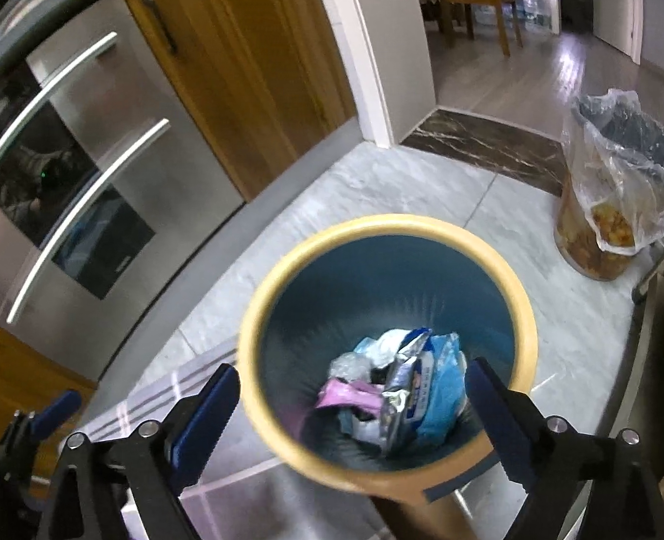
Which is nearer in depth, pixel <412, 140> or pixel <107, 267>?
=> pixel <107, 267>
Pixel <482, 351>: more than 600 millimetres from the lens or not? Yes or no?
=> no
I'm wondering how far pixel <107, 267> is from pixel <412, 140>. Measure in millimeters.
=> 870 millimetres
